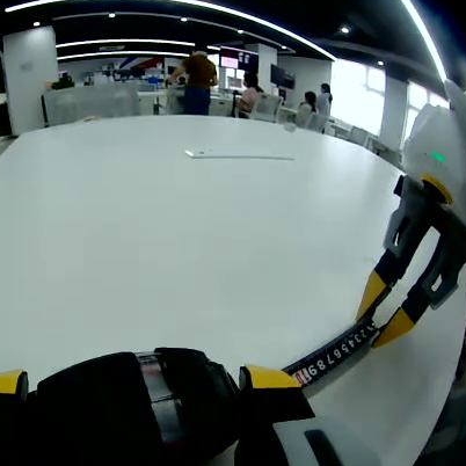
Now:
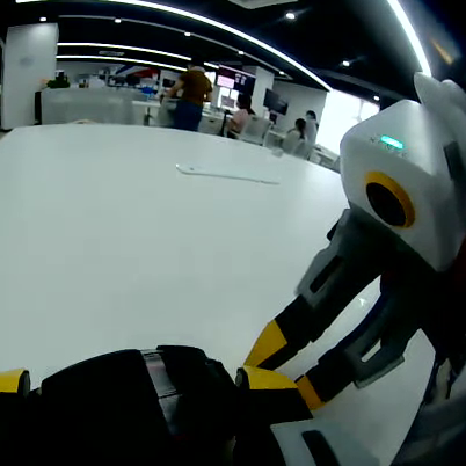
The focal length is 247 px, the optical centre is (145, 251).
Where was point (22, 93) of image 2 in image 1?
[28, 98]
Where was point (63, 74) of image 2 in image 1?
[66, 75]
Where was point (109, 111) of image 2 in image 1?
[116, 106]
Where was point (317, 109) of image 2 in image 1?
[326, 81]
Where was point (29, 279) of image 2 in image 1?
[38, 284]
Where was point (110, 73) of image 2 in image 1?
[114, 68]
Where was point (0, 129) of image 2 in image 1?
[12, 136]
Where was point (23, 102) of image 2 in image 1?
[31, 107]
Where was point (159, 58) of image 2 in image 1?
[161, 47]
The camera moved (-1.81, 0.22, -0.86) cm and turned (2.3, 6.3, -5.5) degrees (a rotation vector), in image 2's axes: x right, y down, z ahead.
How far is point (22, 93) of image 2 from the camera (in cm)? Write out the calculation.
In image 1: (28, 98)
Lens distortion: too large to triangulate
Depth: about 398.2 cm
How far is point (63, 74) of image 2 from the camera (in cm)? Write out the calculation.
In image 1: (66, 75)
Lens distortion: too large to triangulate
Depth: about 442.1 cm
